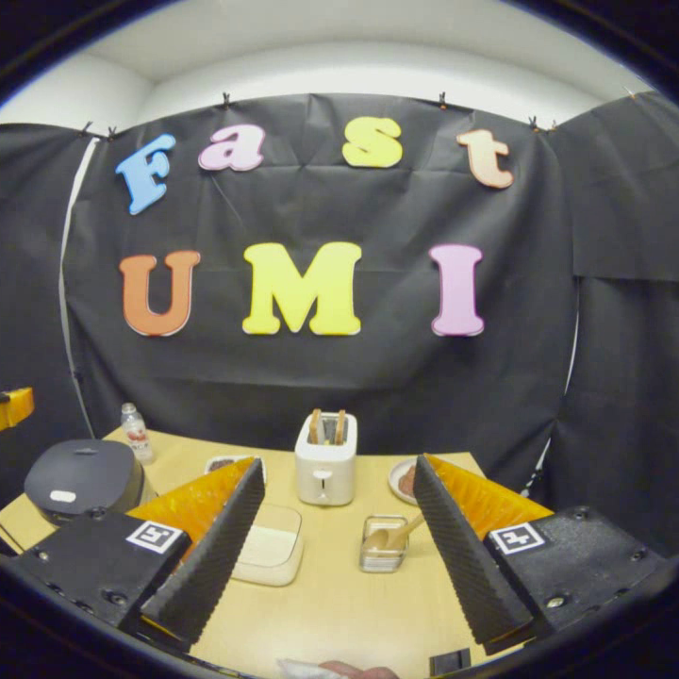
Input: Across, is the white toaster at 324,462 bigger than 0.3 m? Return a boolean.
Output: False
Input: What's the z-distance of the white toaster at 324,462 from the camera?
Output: 0.561 m.
